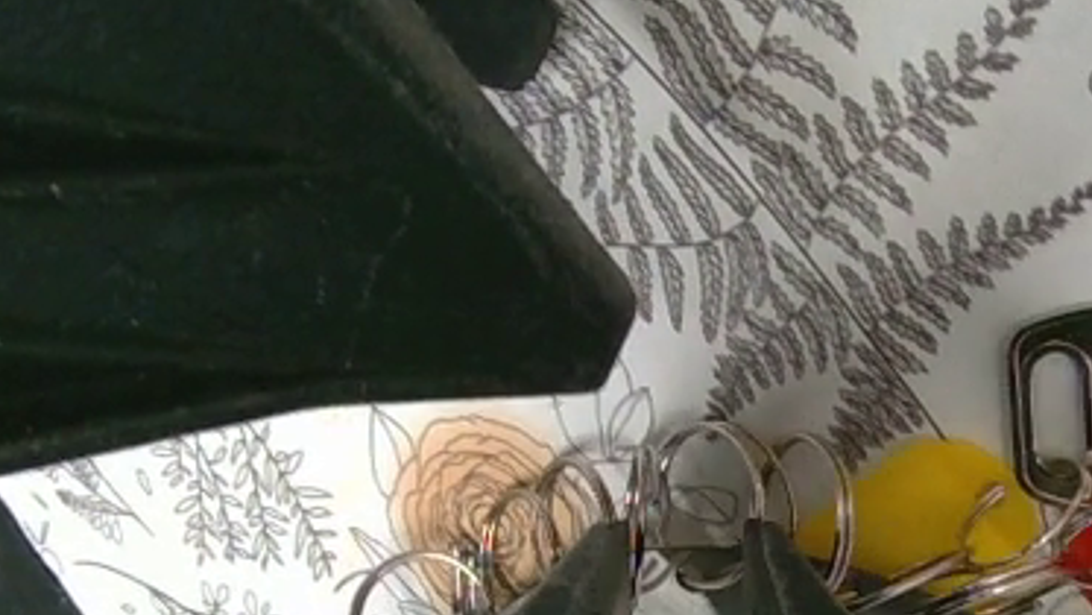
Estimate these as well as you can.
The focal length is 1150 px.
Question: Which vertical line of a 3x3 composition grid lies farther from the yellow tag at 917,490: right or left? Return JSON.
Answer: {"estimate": "left"}

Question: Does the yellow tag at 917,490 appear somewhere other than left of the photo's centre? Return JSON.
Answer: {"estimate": "yes"}

